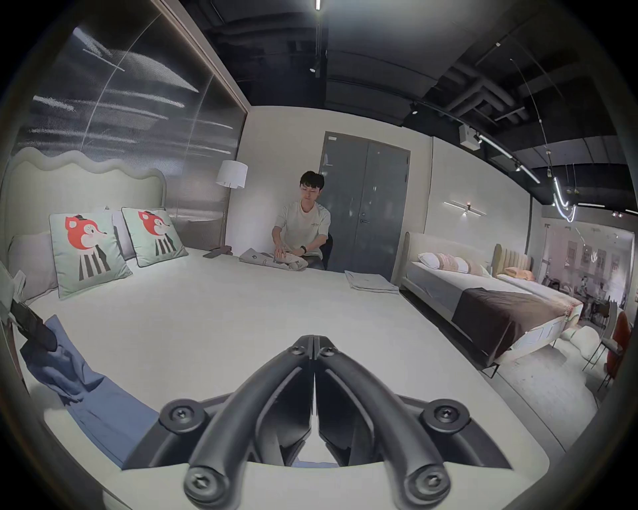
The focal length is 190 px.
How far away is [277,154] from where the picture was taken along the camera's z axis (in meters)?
2.614

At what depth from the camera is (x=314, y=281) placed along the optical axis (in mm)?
1041

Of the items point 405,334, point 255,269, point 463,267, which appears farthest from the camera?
point 463,267

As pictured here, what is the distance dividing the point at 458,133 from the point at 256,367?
449.5cm

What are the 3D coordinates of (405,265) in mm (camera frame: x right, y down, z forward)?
(1353, 152, 2771)

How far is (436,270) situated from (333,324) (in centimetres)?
222.4

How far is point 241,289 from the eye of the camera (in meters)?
0.773

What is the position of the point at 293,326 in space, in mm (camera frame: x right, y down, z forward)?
(-82, 223, 571)

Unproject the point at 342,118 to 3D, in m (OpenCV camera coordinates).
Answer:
(0.383, -2.226, 2.517)

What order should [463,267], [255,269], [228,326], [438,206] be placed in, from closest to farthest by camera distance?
[228,326] → [255,269] → [463,267] → [438,206]

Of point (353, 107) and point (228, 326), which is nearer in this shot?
point (228, 326)

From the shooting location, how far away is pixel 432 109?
8.008 ft

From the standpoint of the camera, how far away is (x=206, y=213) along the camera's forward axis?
217.5 cm

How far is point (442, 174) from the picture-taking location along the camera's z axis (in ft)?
8.703

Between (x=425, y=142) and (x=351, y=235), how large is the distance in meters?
2.194

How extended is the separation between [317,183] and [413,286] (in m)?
1.927

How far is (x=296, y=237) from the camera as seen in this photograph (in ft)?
5.241

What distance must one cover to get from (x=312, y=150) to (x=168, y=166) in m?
2.033

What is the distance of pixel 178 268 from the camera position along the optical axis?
0.839 m

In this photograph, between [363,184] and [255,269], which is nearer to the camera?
[255,269]

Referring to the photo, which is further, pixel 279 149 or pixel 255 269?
pixel 279 149

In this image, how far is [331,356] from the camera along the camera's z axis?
8.5 centimetres

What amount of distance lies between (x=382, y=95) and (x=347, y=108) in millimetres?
670
